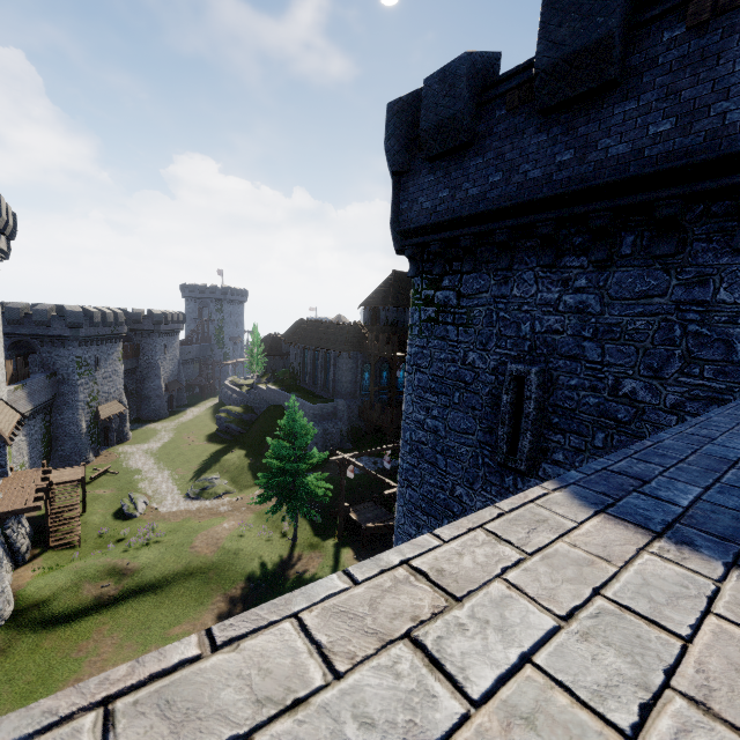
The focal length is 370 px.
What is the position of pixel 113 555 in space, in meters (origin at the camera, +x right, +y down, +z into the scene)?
(-17.32, 12.55, 25.02)

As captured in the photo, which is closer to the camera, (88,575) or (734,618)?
(734,618)

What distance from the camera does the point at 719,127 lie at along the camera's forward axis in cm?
530

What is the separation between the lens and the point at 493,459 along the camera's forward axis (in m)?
9.02

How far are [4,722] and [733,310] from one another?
803 centimetres

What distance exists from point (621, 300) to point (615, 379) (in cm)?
147

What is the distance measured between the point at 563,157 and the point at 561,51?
5.50 ft

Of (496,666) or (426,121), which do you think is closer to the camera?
(496,666)

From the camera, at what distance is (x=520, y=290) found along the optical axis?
830 cm

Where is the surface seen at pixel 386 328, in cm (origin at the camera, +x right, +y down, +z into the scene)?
(224, -549, 4950)

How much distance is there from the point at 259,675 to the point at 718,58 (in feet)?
28.1

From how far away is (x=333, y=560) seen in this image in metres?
25.6

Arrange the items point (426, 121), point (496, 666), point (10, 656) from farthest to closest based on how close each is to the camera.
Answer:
point (10, 656) → point (426, 121) → point (496, 666)

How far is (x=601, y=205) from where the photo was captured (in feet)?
21.6

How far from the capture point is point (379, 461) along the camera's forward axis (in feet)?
129

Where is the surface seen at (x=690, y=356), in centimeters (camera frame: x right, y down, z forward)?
(521, -22, 601)

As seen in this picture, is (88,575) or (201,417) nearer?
(88,575)

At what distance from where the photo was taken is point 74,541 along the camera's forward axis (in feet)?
90.1

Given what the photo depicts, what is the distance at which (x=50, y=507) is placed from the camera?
27.8m

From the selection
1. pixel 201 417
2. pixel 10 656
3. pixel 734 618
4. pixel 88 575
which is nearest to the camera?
pixel 734 618

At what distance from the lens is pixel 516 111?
7.74 metres

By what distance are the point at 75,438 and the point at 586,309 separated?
49.8 m

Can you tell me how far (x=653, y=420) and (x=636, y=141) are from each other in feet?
15.3
